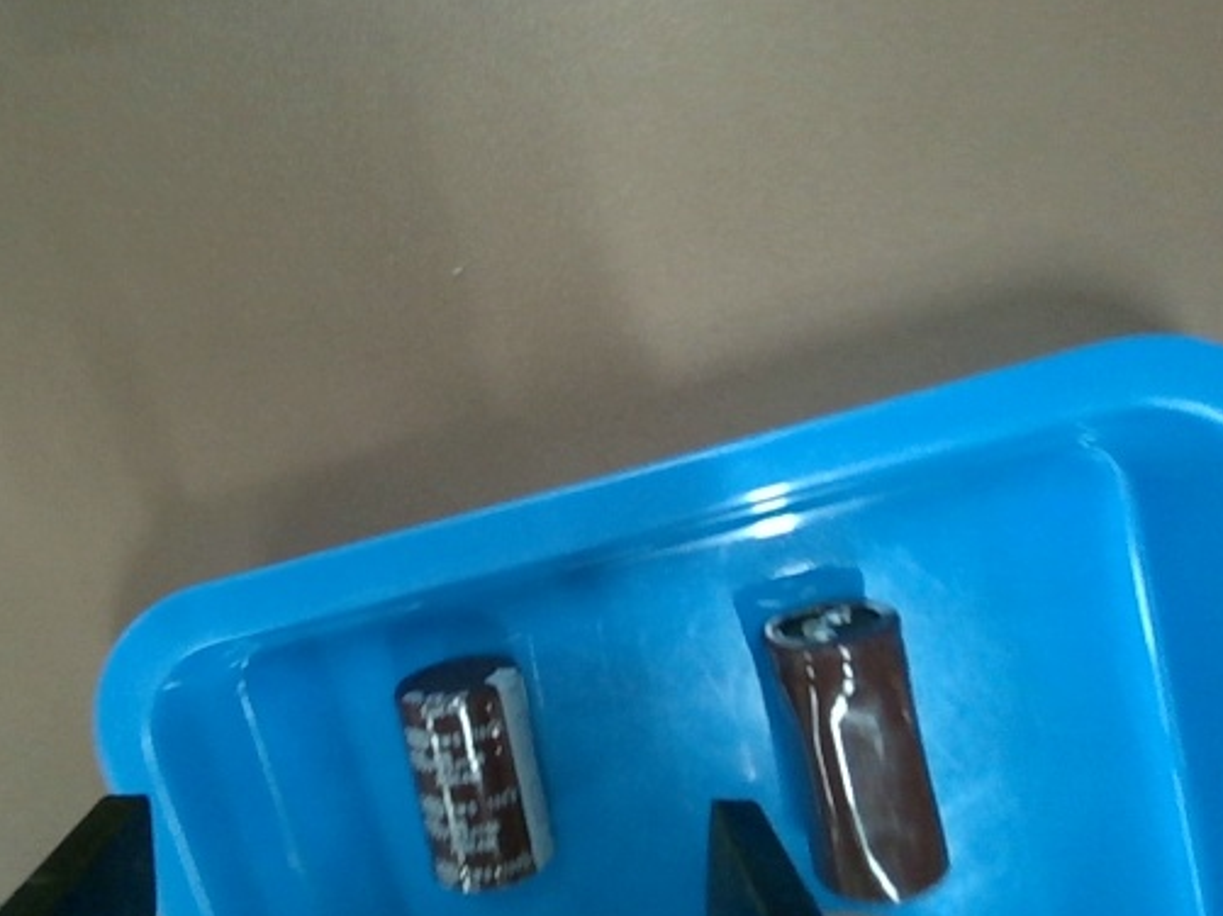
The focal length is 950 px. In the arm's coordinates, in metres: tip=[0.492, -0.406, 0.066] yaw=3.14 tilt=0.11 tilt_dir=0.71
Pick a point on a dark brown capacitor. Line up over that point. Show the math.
Dark brown capacitor: at (464, 707)
Where the gripper would land: (459, 745)
Error right in the picture ≈ 0.001 m
Error up in the picture ≈ 0.009 m
Picture right, in the arm's axes = (cos(yaw), sin(yaw)) = (cos(3.14), sin(3.14)) = (-1.000, 0.002)
Picture up, in the arm's axes = (-sin(yaw), cos(yaw)) = (-0.002, -1.000)
Move = error right × picture right + error up × picture up = 0.001 × (-1.000, 0.002) + 0.009 × (-0.002, -1.000) = (-0.001, -0.009) m
Goal = tip + move = (0.492, -0.406) + (-0.001, -0.009) = (0.491, -0.415) m
Length of the move = √((-0.001)² + (-0.009)²) = 0.009 m
Lined up already (within 0.02 m)? 0.009 < 0.02, so yes
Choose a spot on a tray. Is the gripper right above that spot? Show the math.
Tray: at (1053, 517)
Where the gripper would land: (459, 745)
Error right in the picture ≈ 0.134 m
Error up in the picture ≈ 0.045 m
Picture right, in the arm's axes = (cos(yaw), sin(yaw)) = (cos(3.14), sin(3.14)) = (-1.000, 0.002)
Picture up, in the arm's axes = (-sin(yaw), cos(yaw)) = (-0.002, -1.000)
Move = error right × picture right + error up × picture up = 0.134 × (-1.000, 0.002) + 0.045 × (-0.002, -1.000) = (-0.134, -0.045) m
Goal = tip + move = (0.492, -0.406) + (-0.134, -0.045) = (0.358, -0.451) m
Length of the move = √((-0.134)² + (-0.045)²) = 0.141 m
Lined up (within 0.02 m)? 0.141 ≥ 0.02, so no
